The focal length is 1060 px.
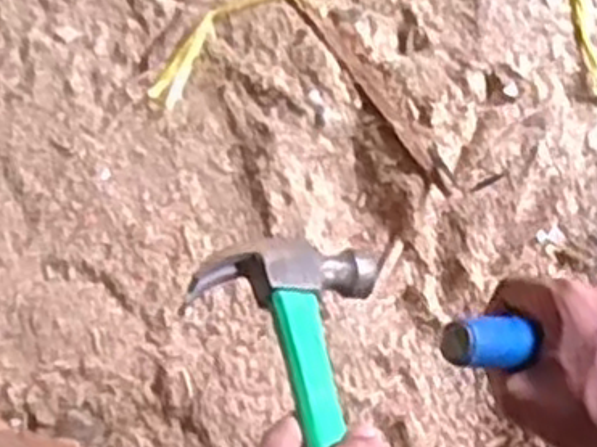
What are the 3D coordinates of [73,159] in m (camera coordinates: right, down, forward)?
(-0.155, -0.044, 0.759)

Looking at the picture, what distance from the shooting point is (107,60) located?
77.6 cm

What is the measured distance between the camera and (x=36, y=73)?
2.561 ft

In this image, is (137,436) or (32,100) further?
(32,100)

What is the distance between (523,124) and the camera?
709 mm

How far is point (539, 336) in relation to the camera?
49.9cm

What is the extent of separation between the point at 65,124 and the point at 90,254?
9.9 centimetres

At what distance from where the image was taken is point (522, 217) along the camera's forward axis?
2.271 ft

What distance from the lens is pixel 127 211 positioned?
0.742 metres

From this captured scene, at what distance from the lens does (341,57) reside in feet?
2.432

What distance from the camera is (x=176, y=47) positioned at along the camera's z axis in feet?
2.521

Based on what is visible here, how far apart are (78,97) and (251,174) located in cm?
14.0

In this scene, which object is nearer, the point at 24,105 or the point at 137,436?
the point at 137,436

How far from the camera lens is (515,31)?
72.6 centimetres

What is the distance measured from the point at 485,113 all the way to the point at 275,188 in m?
0.153

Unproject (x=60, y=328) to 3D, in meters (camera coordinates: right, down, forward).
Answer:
(-0.156, 0.070, 0.723)

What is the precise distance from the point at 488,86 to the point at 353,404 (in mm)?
236

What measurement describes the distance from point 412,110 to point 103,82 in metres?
0.221

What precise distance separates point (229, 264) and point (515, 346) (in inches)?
5.51

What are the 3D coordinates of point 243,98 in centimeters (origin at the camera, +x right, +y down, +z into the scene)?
(-3.7, -8.7, 74.6)

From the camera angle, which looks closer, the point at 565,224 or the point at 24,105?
the point at 565,224
